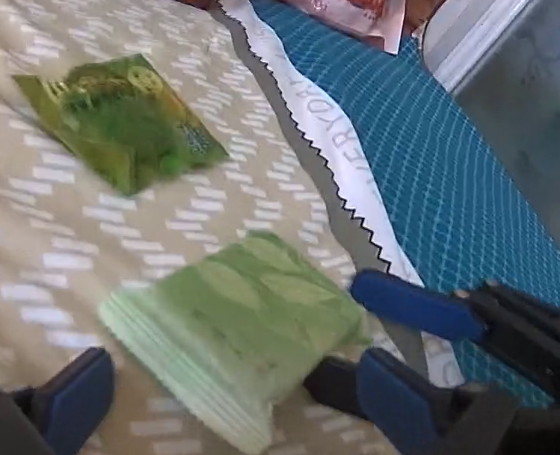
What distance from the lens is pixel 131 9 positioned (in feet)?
1.051

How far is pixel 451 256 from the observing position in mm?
347

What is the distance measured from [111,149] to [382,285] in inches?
4.78

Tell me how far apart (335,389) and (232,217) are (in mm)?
88

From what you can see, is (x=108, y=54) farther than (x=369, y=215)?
No

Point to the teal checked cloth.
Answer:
(463,172)

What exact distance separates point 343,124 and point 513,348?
0.611ft

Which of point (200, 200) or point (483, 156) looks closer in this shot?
point (200, 200)

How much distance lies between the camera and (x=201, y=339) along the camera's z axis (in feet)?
0.511

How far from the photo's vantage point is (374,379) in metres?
0.130

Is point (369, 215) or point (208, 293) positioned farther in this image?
point (369, 215)

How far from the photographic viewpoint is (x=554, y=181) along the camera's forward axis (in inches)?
26.04

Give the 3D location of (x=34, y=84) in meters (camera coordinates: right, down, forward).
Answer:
(-0.096, -0.057, 0.199)

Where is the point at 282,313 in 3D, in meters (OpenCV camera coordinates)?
(0.001, 0.028, 0.181)

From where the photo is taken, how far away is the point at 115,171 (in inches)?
8.05

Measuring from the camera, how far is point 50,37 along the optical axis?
241 mm

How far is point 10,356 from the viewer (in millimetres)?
137

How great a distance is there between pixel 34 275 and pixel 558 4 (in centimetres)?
74.7
